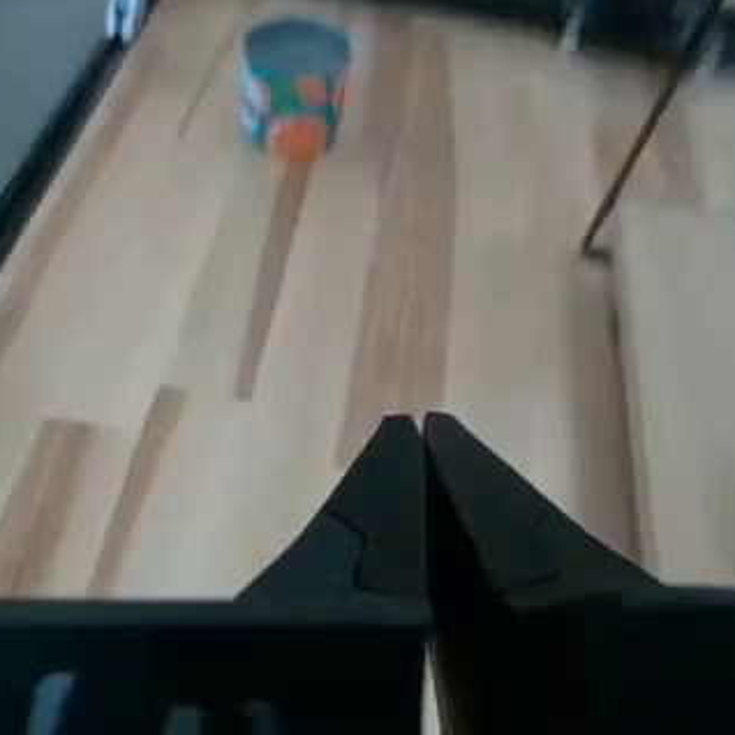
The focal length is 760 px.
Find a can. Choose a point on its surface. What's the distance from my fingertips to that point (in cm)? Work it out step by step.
Where the fingertips would meet: pixel (405, 453), depth ≈ 10.9 cm
Can: pixel (297, 49), depth ≈ 43.3 cm
Ahead = object depth - fingertip depth = 43.3 - 10.9 = 32.4 cm
Right of the fingertips ≈ -3.1 cm
Down from the fingertips ≈ -17.7 cm
Distance = √(ahead² + right² + down²) = √(32.4² + (-3.1)² + (-17.7)²) = 37.0 cm
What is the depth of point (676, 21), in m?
0.575
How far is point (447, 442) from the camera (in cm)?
9.4
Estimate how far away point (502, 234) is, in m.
0.444
